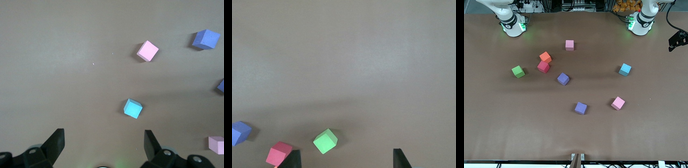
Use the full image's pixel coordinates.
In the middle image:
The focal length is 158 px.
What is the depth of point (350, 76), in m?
0.603
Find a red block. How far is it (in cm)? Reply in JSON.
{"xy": [279, 153], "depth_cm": 57.6}
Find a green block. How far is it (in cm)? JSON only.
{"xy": [325, 141], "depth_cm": 56.7}
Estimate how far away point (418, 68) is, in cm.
59.9
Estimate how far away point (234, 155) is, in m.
0.637
